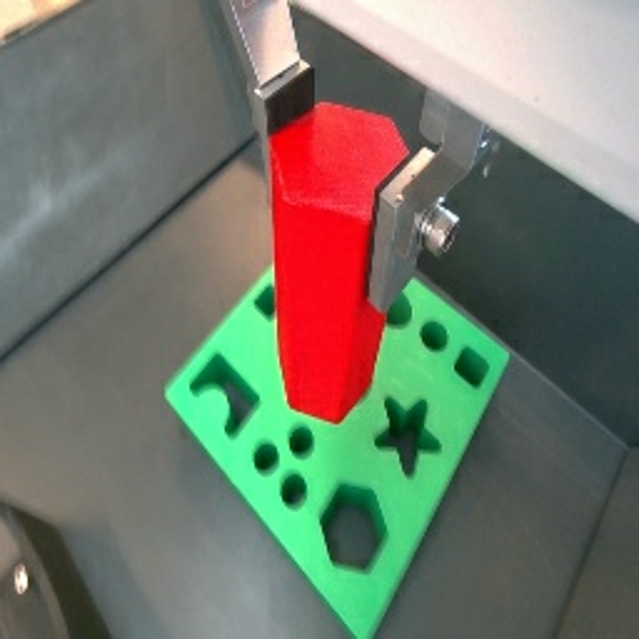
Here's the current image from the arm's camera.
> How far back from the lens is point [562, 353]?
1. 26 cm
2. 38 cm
2
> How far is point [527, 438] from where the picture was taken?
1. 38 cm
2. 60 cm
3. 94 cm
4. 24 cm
1
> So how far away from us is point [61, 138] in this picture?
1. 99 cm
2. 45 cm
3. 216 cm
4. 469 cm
2
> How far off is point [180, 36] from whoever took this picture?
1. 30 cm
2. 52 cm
2
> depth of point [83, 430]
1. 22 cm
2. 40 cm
2
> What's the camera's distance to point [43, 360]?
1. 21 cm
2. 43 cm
2
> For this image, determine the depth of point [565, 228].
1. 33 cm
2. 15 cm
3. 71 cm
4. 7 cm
1
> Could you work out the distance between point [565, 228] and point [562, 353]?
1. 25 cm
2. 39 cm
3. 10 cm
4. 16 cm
3
